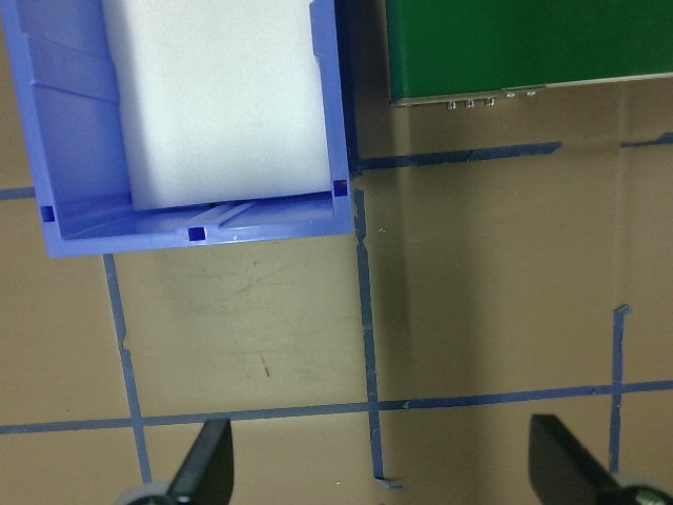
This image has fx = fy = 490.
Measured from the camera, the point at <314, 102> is 39.5 cm away.
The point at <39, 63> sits 30.4 cm from the camera.
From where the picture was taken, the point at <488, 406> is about 48.2 cm away.
